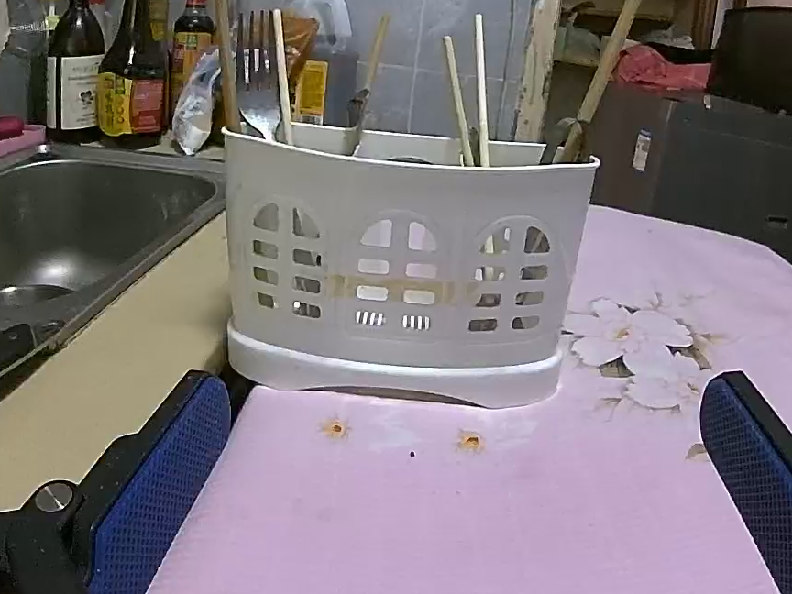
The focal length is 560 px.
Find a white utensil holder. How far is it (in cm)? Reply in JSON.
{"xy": [382, 274], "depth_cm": 25.6}
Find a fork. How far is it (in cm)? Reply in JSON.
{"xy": [260, 83], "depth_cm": 28.2}
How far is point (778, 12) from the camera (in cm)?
133.2
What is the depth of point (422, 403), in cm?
27.3
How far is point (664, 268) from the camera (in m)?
0.496
